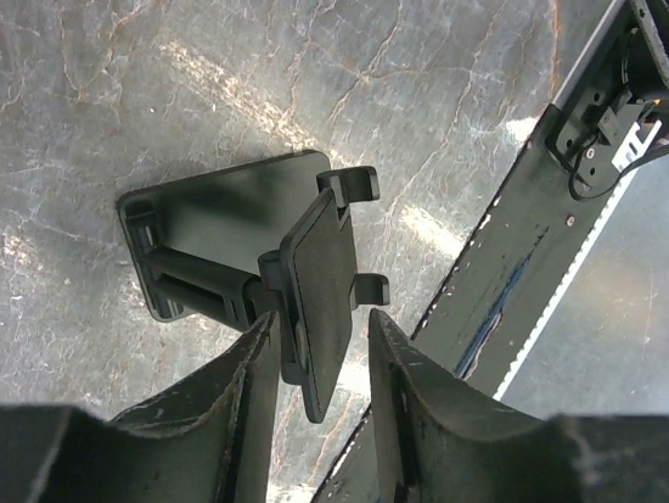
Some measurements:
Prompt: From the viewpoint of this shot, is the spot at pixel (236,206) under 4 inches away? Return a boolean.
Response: False

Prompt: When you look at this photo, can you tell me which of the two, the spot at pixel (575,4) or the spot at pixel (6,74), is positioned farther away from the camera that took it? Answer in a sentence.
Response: I think the spot at pixel (575,4).

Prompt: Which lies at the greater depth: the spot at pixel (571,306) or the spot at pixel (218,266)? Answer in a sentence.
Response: The more distant is the spot at pixel (571,306).

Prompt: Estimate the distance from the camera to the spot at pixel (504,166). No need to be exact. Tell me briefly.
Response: Somewhere near 14 inches.

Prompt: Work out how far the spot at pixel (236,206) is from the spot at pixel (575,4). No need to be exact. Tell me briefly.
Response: Just about 11 inches.

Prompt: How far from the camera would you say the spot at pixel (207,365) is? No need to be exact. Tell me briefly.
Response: Somewhere near 4 inches.

